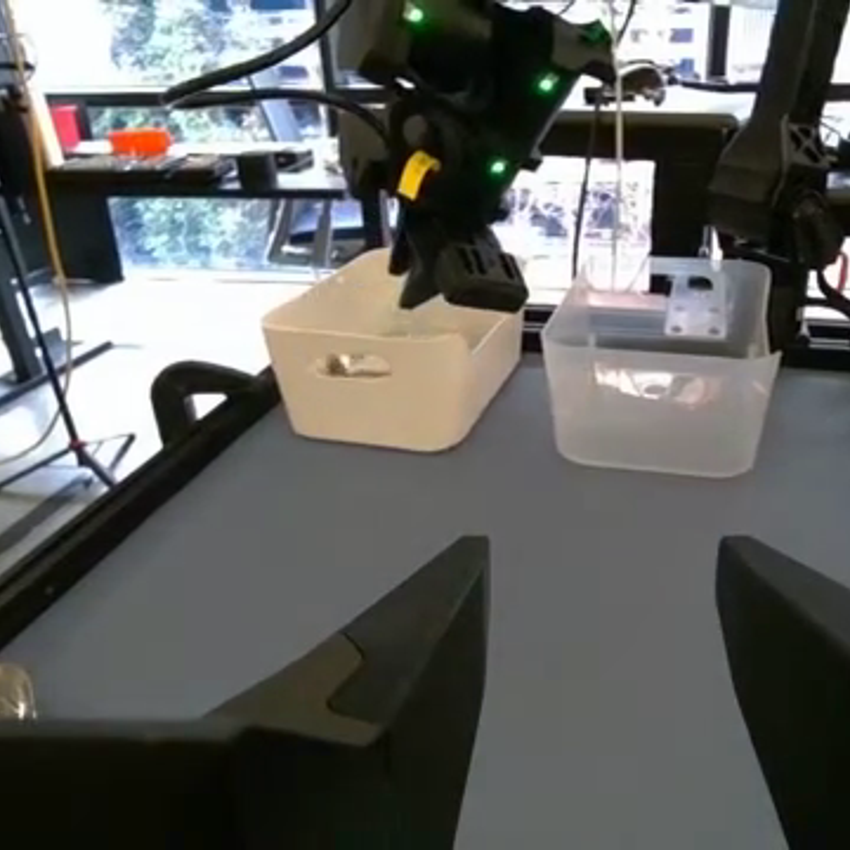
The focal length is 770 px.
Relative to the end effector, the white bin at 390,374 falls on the left.
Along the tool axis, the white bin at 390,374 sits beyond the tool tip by 0.358 m.
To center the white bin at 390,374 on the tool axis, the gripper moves 0.098 m left and 0.072 m down.
